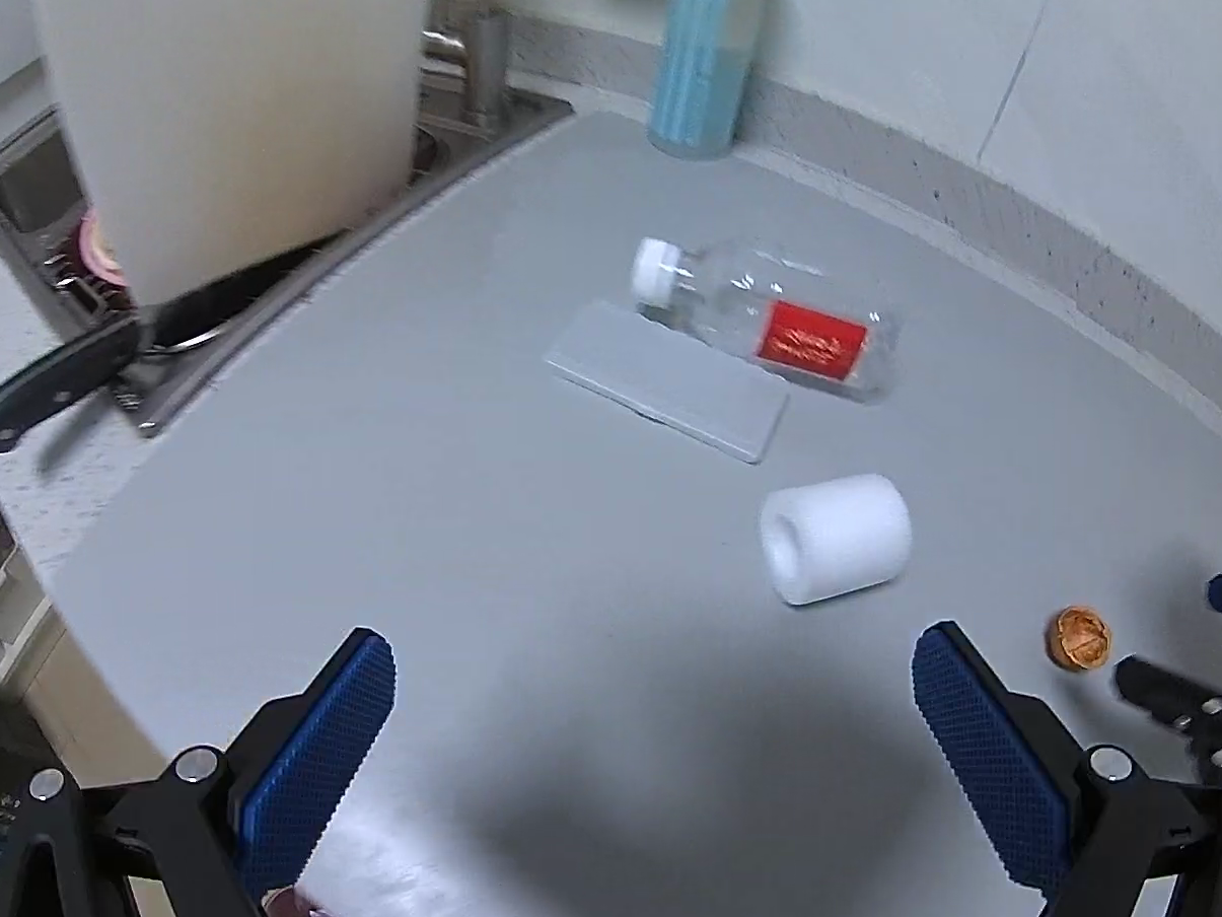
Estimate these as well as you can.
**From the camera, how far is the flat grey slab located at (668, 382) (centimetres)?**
About 28.6 cm from the camera.

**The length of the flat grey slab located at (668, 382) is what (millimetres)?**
About 111 mm, I think.

